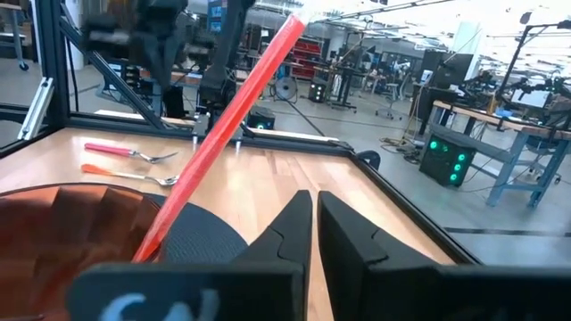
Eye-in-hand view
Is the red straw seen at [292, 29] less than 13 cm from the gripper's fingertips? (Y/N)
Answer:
Y
